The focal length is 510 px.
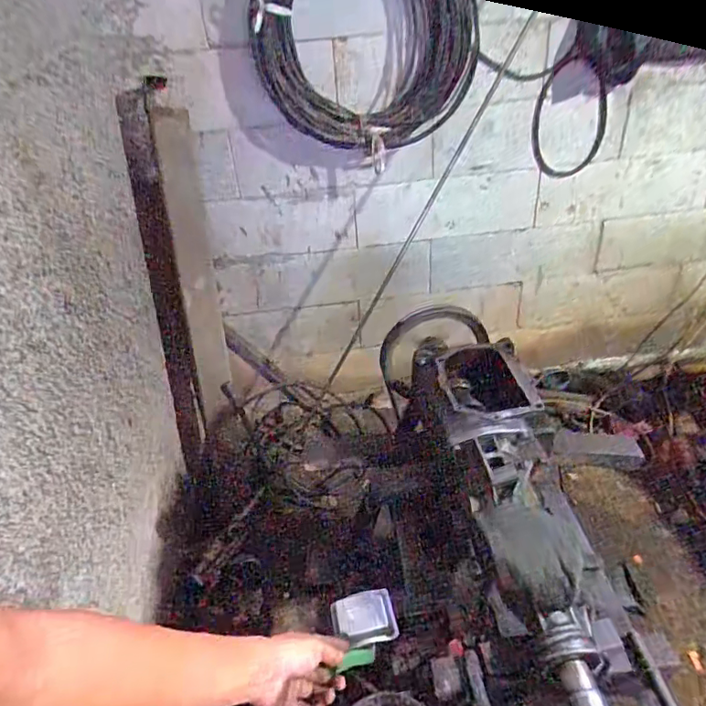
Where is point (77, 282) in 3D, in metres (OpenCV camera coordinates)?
(-0.580, -0.149, 1.082)

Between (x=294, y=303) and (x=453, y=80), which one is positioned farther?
(x=294, y=303)

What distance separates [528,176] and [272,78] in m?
0.810

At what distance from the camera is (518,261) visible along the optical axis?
5.654ft

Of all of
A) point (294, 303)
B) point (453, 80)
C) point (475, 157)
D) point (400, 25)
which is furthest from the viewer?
point (294, 303)

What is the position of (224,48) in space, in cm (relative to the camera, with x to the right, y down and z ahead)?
(-25.3, -60.0, 101.1)

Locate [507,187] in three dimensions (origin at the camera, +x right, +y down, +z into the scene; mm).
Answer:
(464, -497, 1548)

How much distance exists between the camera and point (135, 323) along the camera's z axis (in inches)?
54.00

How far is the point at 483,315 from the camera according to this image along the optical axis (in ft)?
6.000

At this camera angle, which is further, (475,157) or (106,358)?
(475,157)

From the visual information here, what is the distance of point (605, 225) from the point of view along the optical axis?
166.7 cm

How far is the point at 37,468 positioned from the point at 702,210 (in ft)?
6.500

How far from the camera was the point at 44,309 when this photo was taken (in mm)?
957

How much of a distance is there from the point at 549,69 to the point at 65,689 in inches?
61.75

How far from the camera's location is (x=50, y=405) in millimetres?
952

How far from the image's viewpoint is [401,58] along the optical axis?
1.204 m

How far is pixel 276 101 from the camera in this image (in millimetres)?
1280

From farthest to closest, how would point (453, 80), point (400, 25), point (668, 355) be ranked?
1. point (668, 355)
2. point (453, 80)
3. point (400, 25)

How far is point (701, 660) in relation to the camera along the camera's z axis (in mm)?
1218

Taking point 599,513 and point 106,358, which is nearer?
point 106,358

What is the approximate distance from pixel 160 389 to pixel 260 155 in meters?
0.700

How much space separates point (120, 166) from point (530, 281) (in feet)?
4.275

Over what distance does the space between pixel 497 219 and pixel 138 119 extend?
1.098m
